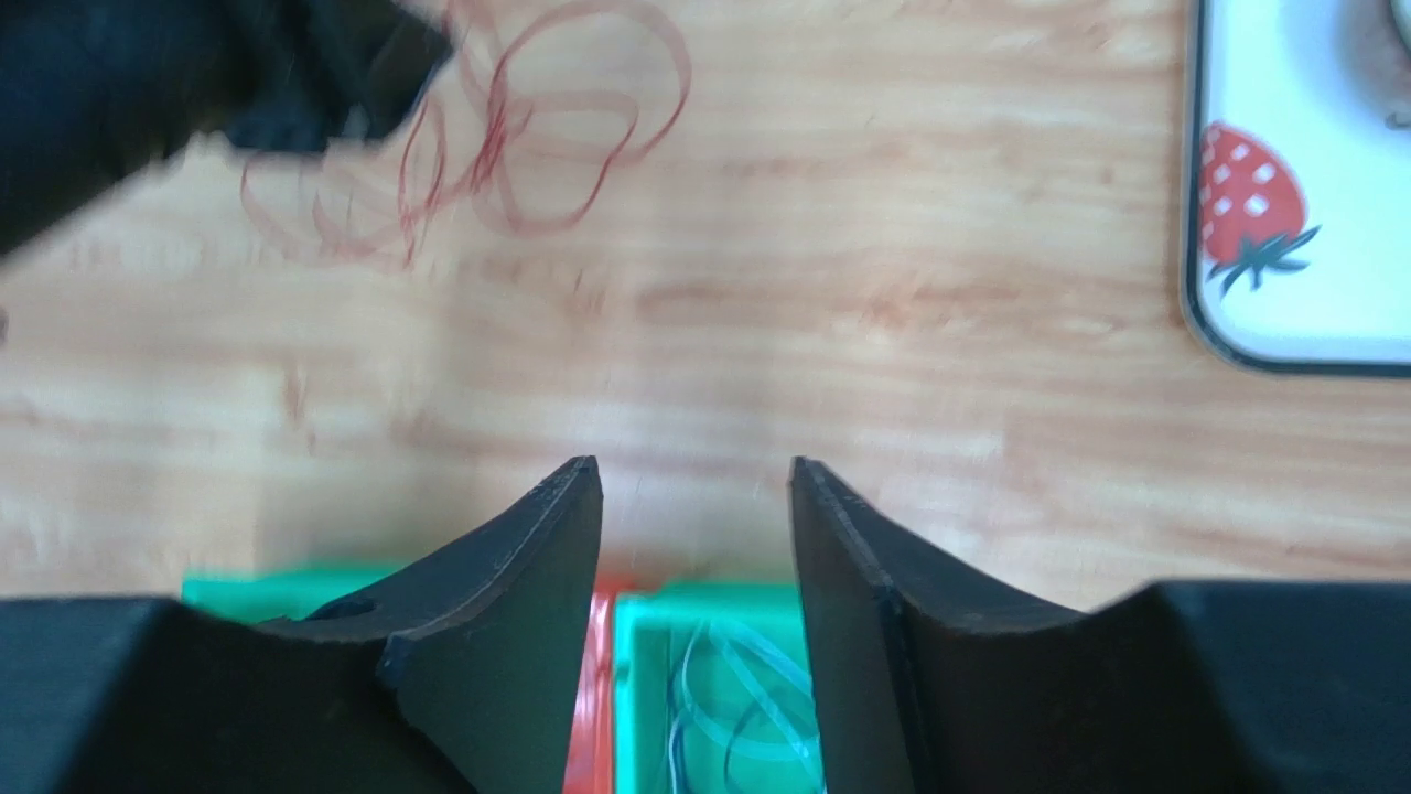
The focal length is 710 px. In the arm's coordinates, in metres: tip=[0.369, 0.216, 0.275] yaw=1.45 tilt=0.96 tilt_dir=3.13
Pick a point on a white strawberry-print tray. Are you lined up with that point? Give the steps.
White strawberry-print tray: pixel (1295, 282)
Where the gripper would land if lowered straight down: (775, 453)
Gap right in the picture ~ 0.264 m
Gap up in the picture ~ 0.083 m
Picture right, in the arm's axes = (cos(yaw), sin(yaw)) = (cos(1.45), sin(1.45)) = (0.121, 0.993)
Picture up, in the arm's axes = (-sin(yaw), cos(yaw)) = (-0.993, 0.121)
Move = gap right * picture right + gap up * picture up = 0.264 * (0.121, 0.993) + 0.083 * (-0.993, 0.121) = (-0.050, 0.272) m
Target = tip + move = (0.369, 0.216) + (-0.050, 0.272) = (0.319, 0.488) m
Distance to move = sqrt((-0.050)**2 + 0.272**2) = 0.277 m
Lined up (within 0.02 m)? 0.277 >= 0.02, so no
